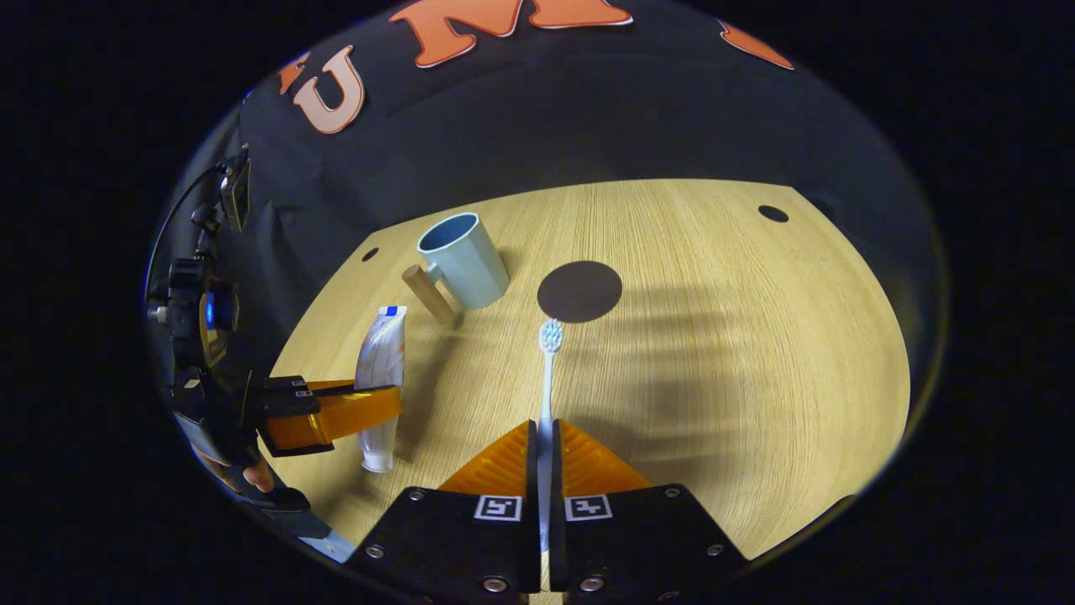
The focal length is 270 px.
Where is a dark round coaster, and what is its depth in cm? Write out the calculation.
Pixel: (580, 291)
Edges: (537, 291), (621, 291)
Size in the image = 621 - 537 = 84 px
Physical size: about 9.4 cm
Distance from the camera = focal length * physical size / size in the image = 270 * 9.4 / 84 = 30.2 cm
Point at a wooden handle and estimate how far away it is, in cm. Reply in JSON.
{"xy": [416, 278], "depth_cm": 23.3}
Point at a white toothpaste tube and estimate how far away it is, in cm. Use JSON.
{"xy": [379, 372], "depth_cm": 18.5}
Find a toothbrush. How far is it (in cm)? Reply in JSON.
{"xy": [550, 337], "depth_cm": 17.7}
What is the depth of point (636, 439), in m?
0.174
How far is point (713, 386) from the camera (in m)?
0.180
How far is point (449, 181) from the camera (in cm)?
49.8
